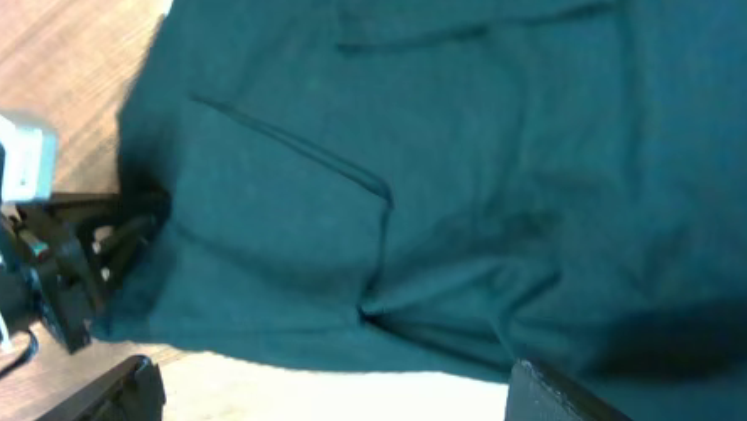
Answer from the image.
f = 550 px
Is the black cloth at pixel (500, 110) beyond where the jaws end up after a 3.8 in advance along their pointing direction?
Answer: yes
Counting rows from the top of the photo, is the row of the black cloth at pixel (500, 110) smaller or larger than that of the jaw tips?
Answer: smaller
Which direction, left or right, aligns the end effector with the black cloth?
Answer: right
